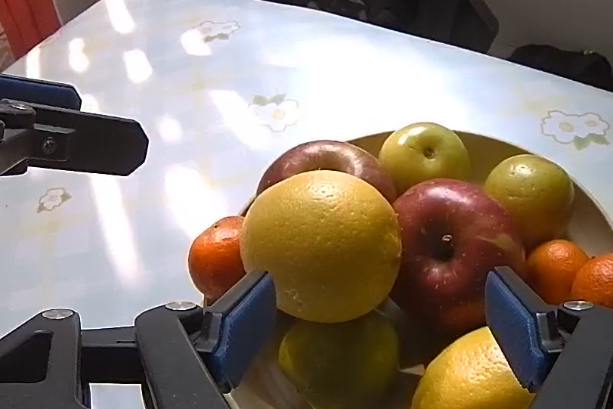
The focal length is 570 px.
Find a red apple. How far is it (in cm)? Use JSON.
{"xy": [316, 155], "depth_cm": 26.1}
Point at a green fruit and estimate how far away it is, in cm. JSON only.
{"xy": [341, 367], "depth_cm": 20.7}
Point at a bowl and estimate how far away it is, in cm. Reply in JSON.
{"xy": [265, 401], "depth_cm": 22.8}
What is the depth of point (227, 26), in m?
0.48
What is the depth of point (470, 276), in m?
0.21
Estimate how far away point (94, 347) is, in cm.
8.3
